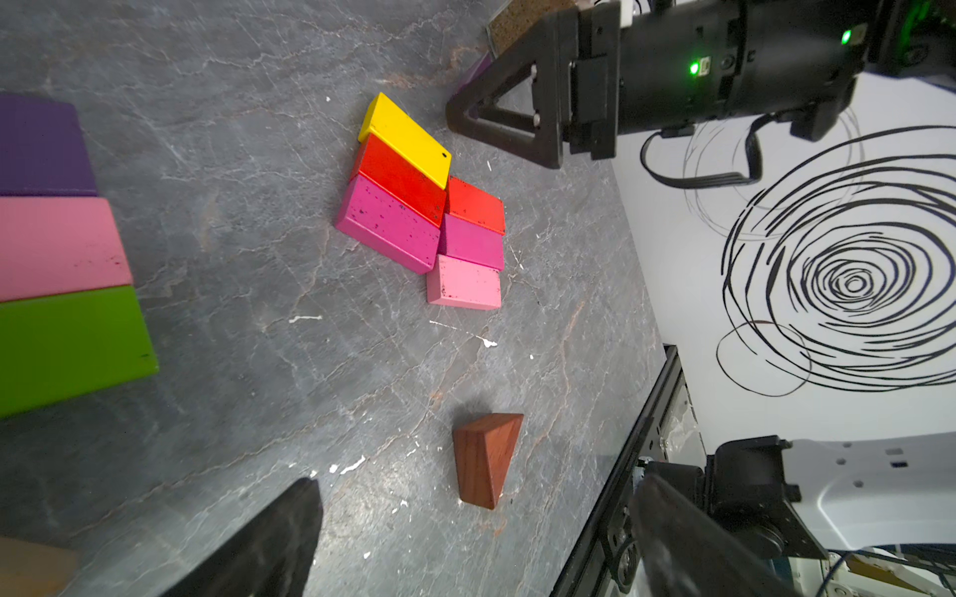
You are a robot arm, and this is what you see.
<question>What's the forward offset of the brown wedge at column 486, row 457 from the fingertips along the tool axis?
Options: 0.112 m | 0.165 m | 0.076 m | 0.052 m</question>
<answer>0.076 m</answer>
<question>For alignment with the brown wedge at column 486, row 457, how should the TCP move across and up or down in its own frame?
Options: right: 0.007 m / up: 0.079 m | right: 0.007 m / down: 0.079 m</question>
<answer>right: 0.007 m / down: 0.079 m</answer>
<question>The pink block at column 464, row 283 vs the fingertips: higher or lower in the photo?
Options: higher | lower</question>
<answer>higher</answer>
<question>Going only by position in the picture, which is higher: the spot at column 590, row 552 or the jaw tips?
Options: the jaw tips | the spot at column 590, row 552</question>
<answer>the jaw tips</answer>
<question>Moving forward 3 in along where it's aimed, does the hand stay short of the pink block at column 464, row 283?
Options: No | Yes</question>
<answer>Yes</answer>
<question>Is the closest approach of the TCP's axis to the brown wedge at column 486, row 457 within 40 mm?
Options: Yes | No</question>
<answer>No</answer>
